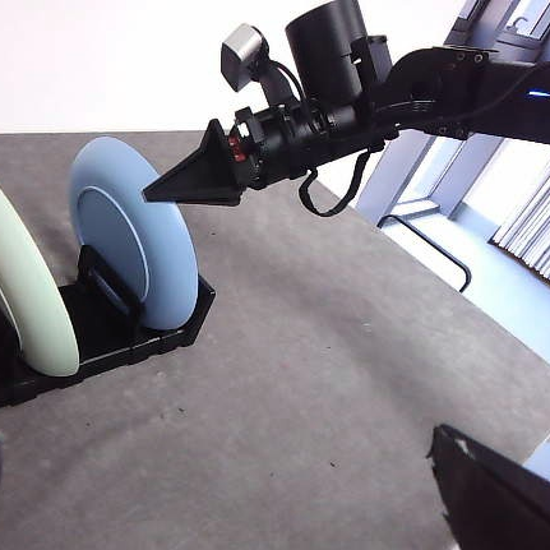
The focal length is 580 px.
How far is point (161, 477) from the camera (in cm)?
51.0
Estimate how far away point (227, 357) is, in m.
0.667
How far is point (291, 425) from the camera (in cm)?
61.9
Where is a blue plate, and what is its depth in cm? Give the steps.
Pixel: (138, 235)
Edges: (78, 154), (194, 306)
Size in pixels = √((194 - 78)² + (306 - 154)²) = 191 px
True size ≈ 18.0 cm
Distance = focal length · true size / size in pixels = 580 · 18.0 / 191 = 54.7 cm
